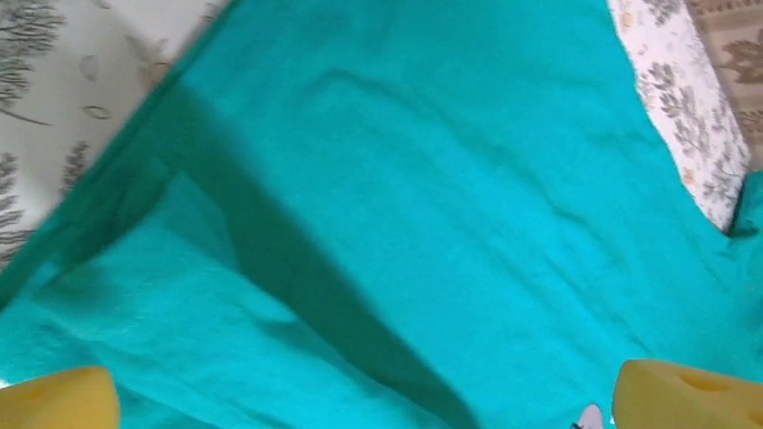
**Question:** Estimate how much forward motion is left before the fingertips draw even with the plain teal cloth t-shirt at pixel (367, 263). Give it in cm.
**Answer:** Roughly 10.0 cm.

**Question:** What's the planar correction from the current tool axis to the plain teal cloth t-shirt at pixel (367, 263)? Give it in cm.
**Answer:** Right: 0.2 cm, then down: 3.7 cm.

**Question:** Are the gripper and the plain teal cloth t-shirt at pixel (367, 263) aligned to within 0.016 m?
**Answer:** Nope.

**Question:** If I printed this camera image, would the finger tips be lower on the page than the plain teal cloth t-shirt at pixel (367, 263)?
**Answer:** Yep.

